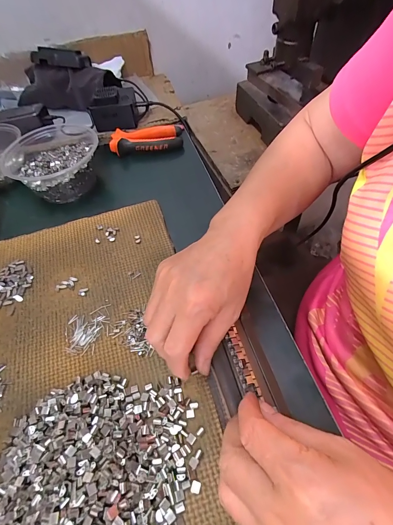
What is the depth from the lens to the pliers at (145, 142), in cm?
50.4
